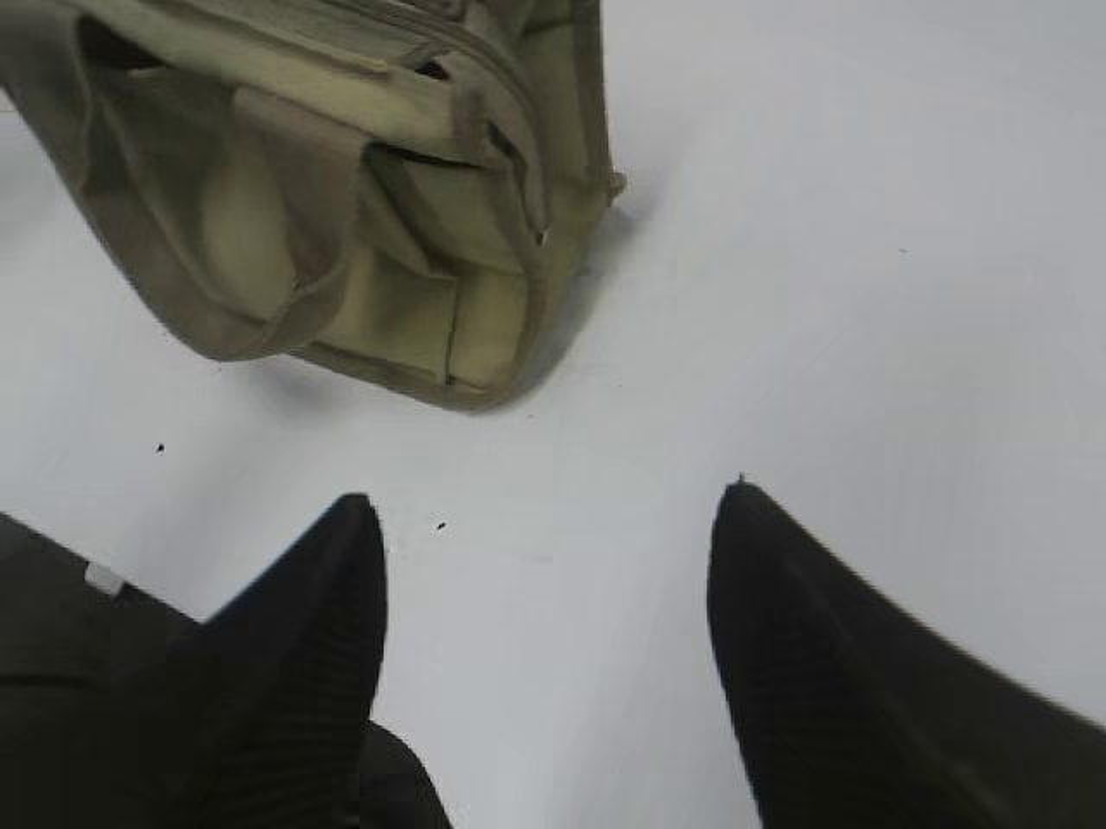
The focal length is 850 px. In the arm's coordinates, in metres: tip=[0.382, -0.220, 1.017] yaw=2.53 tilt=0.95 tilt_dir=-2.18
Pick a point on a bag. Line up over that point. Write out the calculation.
Bag: pixel (363, 189)
Spot straight below the gripper: (545, 761)
Error right in the image ≈ -0.064 m
Error up in the image ≈ 0.180 m
Image right, in the arm's axes = (cos(yaw), sin(yaw)) = (cos(2.53), sin(2.53)) = (-0.819, 0.574)
Image up, in the arm's axes = (-sin(yaw), cos(yaw)) = (-0.574, -0.819)
Move = error right * image right + error up * image up = -0.064 * (-0.819, 0.574) + 0.180 * (-0.574, -0.819) = (-0.051, -0.184) m
New position = tip + move = (0.382, -0.220) + (-0.051, -0.184) = (0.331, -0.404) m
Length of the move = sqrt((-0.051)^2 + (-0.184)^2) = 0.191 m
Lined up already (within 0.02 m)? 0.191 >= 0.02, so no
